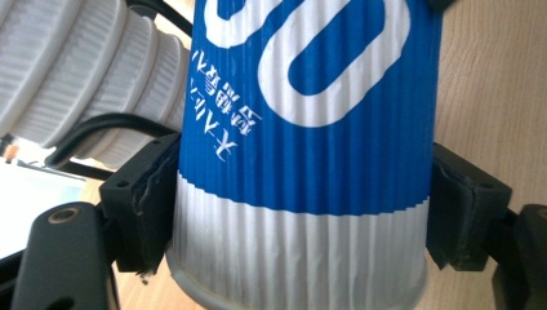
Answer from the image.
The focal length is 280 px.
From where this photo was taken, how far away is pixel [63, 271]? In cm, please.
5
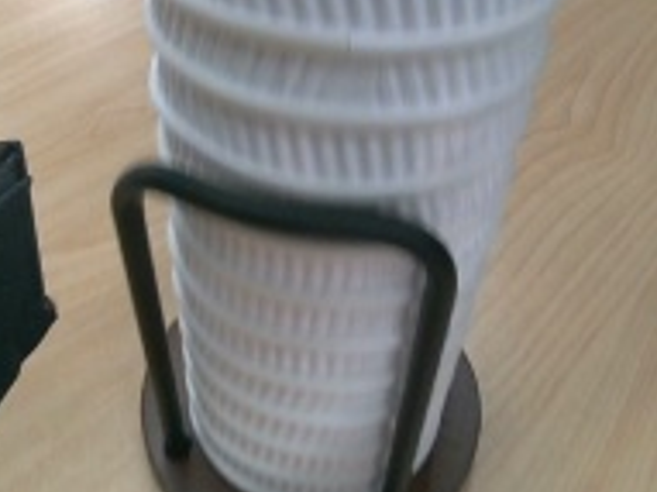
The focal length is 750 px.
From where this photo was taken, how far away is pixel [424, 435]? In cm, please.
21
